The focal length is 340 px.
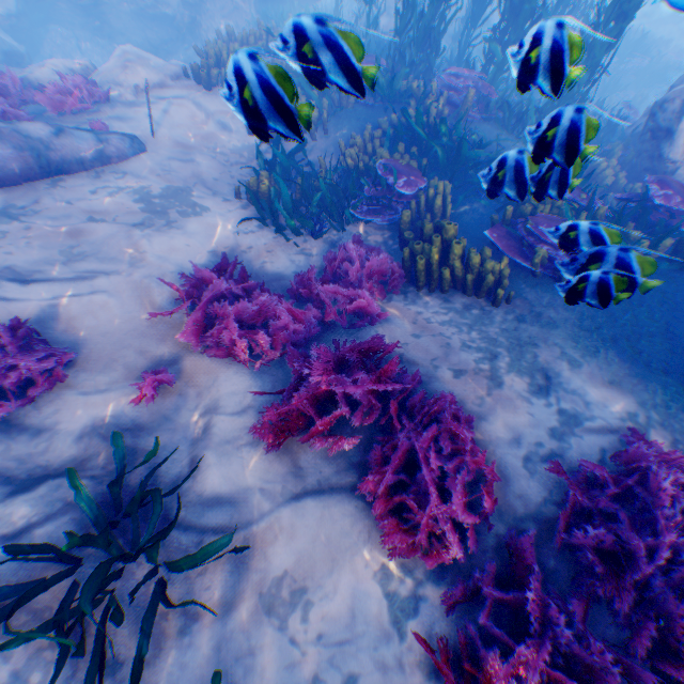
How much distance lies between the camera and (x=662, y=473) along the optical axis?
2.52 metres

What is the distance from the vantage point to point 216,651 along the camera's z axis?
2555 mm

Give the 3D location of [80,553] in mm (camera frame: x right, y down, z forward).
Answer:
(-2174, 1756, 2846)

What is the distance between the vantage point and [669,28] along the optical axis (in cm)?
2278

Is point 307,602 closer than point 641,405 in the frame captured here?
Yes

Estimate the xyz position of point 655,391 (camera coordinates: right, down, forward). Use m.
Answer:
(3.48, 0.55, 3.79)

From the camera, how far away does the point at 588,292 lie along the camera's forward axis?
222 centimetres

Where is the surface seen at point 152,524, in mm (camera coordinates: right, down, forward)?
(-1457, 1400, 2627)

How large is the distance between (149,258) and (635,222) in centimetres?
791

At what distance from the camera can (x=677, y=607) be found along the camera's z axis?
7.24 feet

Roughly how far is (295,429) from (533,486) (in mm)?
2256

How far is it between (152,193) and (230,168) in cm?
195

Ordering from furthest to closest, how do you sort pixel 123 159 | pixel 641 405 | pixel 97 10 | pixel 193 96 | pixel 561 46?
pixel 97 10 → pixel 193 96 → pixel 123 159 → pixel 641 405 → pixel 561 46

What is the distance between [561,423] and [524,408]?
1.21 ft

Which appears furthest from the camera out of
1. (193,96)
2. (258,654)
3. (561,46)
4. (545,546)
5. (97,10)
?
(97,10)

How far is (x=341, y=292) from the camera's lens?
4543 millimetres

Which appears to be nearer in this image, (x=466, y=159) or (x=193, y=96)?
(x=466, y=159)

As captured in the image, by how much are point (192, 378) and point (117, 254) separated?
2625 mm

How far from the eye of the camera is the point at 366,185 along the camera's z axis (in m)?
6.21

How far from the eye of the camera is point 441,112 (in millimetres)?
7277

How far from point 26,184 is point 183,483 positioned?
607 centimetres

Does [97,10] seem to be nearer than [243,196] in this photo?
No

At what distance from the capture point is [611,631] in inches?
97.3
